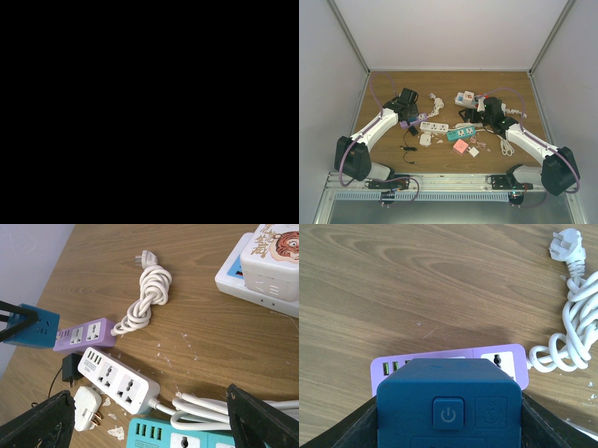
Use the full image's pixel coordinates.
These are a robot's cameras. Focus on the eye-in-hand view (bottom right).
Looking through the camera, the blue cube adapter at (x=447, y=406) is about 69 mm away.
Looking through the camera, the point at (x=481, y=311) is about 222 mm away.
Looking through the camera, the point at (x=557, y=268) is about 233 mm away.
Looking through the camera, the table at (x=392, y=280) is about 217 mm away.
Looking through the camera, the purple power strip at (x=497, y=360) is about 188 mm away.
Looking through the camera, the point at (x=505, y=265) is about 229 mm away.
